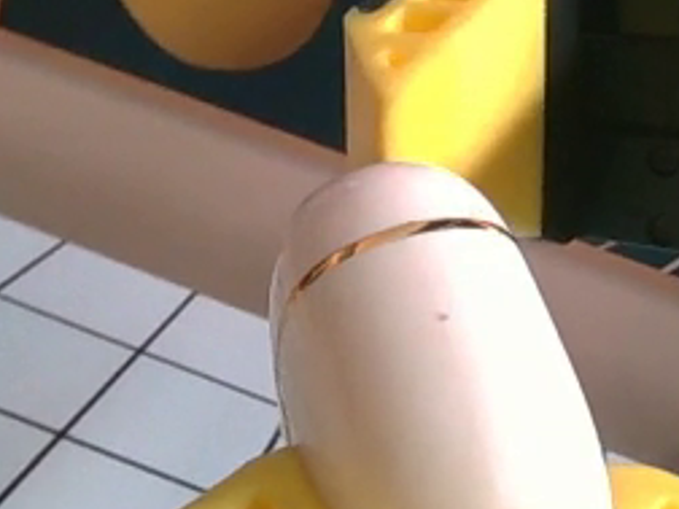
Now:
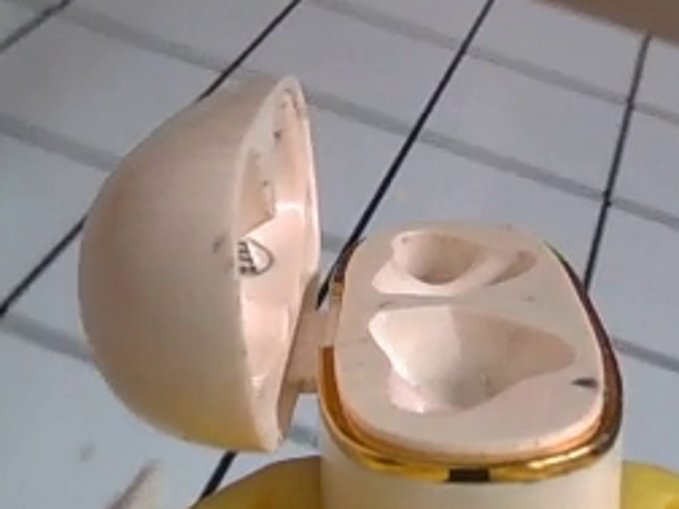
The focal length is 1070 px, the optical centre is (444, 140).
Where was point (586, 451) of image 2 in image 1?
moved
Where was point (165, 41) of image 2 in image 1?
out of view
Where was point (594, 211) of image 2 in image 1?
out of view
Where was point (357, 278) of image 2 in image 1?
moved
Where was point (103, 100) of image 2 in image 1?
out of view
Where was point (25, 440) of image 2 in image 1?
out of view
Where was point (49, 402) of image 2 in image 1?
out of view
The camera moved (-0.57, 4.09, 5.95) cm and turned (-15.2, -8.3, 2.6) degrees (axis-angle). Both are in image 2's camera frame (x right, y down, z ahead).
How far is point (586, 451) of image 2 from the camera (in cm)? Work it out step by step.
Match in image 1: it moved, so can't triangulate
Depth by eye ≈ 7.0 cm
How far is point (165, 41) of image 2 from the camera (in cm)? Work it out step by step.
Match in image 1: out of view, so can't triangulate
Depth by eye ≈ 55.2 cm
